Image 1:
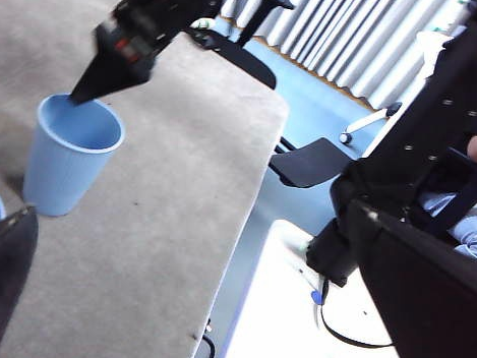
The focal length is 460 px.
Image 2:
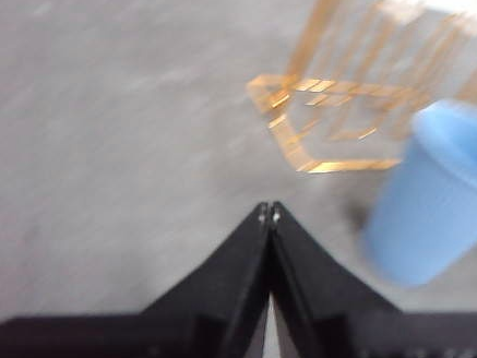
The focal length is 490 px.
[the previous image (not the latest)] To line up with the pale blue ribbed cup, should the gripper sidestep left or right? Left.
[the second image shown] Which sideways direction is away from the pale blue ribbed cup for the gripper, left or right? Left.
